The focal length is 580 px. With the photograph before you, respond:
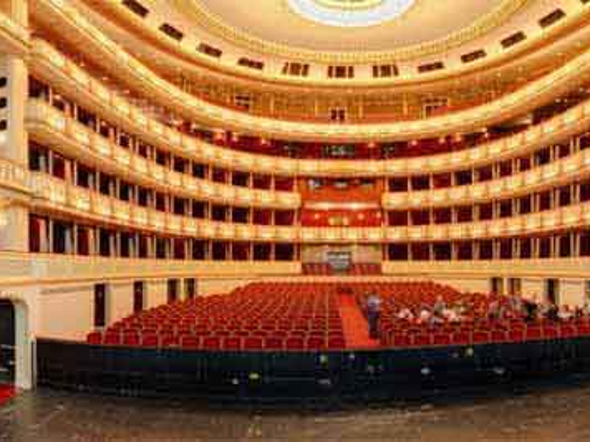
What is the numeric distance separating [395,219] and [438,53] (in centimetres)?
947

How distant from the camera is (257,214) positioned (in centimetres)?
3342

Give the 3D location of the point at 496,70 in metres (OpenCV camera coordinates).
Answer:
(10.15, -7.62, 28.51)

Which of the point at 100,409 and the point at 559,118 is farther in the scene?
the point at 559,118

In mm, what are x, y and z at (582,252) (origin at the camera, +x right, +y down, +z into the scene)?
(11952, 1312, 23129)

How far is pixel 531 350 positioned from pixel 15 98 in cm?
1363

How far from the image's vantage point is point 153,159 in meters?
27.3

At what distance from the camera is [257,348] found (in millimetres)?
11848

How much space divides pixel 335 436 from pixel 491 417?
2866 mm

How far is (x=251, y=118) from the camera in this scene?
3135cm

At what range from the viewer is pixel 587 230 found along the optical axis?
2272cm

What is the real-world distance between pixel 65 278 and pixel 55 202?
2132 millimetres

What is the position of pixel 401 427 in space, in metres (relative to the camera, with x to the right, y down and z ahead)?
(1.77, 3.43, 9.52)

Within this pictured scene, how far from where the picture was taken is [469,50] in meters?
29.3

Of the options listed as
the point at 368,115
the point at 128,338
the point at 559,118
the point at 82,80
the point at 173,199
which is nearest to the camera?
the point at 128,338

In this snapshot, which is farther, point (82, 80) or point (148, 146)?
point (148, 146)

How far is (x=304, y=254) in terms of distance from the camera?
112ft

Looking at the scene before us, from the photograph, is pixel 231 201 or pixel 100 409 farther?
pixel 231 201

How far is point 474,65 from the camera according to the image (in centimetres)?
2892

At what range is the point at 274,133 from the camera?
31988 mm

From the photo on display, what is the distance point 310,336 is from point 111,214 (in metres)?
11.7

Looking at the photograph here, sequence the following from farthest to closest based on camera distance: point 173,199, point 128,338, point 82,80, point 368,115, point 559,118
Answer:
point 368,115 → point 173,199 → point 559,118 → point 82,80 → point 128,338

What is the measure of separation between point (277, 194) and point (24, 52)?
18.4 meters
